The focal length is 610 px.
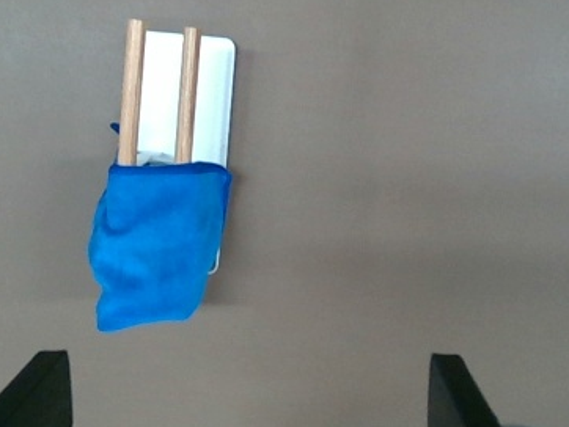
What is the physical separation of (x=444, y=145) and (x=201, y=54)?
0.263 meters

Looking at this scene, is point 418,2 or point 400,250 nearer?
point 418,2

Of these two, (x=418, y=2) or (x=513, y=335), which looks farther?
(x=513, y=335)

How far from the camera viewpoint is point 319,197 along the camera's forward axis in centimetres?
63.1

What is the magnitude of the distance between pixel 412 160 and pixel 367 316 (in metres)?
0.171

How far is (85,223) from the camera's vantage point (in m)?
0.634

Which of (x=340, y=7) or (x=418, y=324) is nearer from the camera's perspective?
(x=340, y=7)

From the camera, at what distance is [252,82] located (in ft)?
2.000

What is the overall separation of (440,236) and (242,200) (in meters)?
0.210

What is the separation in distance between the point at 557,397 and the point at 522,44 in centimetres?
38.0

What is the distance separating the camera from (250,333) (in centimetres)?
65.7

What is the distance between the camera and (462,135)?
2.037ft

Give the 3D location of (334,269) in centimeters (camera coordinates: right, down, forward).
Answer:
(5.2, 5.7, 64.5)

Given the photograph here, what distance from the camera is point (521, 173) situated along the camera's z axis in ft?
2.061

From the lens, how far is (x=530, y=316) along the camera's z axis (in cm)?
65.5

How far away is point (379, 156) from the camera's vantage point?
0.624 metres

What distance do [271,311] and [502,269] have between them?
247 mm

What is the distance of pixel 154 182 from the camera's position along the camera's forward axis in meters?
0.504

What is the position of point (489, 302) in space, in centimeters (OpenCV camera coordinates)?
(21.7, 9.3, 65.2)

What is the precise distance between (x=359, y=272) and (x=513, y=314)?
0.171 metres

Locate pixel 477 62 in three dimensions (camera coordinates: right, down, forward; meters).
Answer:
(0.196, -0.155, 0.607)
